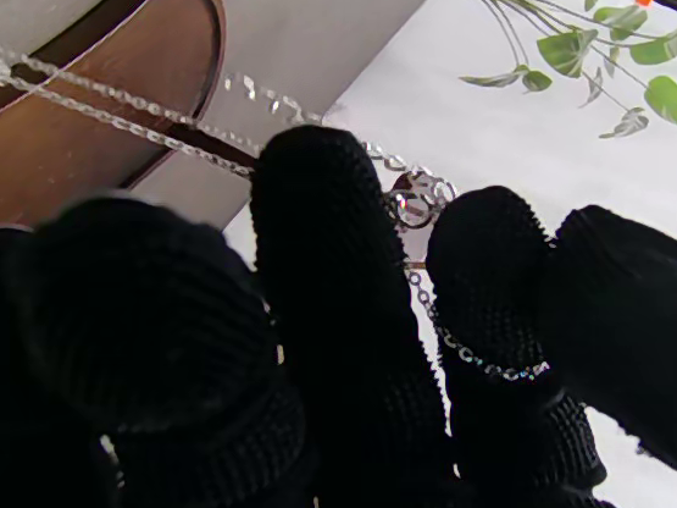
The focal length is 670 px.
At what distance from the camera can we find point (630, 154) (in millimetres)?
817

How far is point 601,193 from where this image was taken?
0.771 meters

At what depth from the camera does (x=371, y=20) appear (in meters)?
0.789

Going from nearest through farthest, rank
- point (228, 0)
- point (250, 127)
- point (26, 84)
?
point (26, 84) < point (228, 0) < point (250, 127)

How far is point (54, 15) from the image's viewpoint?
0.320 metres

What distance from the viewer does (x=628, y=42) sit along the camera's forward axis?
0.962 m

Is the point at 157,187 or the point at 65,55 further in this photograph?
the point at 157,187

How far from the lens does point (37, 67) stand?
1.053ft

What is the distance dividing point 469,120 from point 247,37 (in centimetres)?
38.3

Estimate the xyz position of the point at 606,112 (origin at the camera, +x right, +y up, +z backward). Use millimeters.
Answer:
(354, 185, -862)

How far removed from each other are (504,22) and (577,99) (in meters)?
0.167

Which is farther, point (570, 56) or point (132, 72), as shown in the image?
point (570, 56)

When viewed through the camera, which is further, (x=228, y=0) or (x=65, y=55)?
(x=228, y=0)

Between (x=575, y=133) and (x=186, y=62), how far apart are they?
22.29 inches

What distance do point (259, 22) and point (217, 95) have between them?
0.066 m

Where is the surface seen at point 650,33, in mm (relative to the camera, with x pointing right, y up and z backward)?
(469, 330, -982)

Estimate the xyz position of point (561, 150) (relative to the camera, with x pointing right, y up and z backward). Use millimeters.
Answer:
(275, 126, -809)

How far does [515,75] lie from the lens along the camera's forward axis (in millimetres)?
883

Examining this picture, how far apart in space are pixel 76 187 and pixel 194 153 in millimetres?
107

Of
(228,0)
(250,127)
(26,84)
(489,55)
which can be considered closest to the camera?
(26,84)

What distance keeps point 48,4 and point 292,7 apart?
28.5 centimetres

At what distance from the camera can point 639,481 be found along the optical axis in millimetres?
534

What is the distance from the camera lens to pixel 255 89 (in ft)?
1.890
